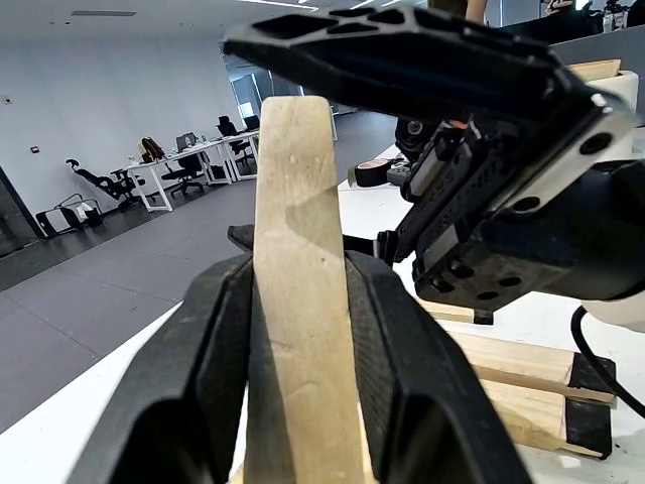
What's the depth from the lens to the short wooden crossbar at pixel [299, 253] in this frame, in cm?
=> 9.3 cm
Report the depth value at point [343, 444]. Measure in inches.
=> 3.0 in
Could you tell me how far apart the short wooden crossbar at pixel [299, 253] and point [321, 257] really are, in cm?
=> 0.7 cm
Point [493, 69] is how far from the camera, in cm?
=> 7.1 cm
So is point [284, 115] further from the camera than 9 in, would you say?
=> nope
